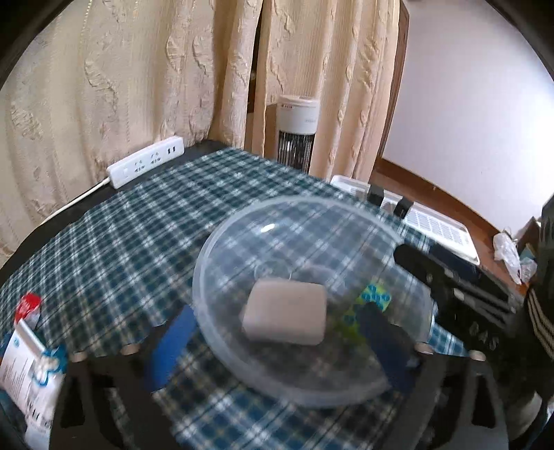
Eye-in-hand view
### Grasp planning: width of the small white cube seen at 281,310?
Best guess: 62 millimeters.

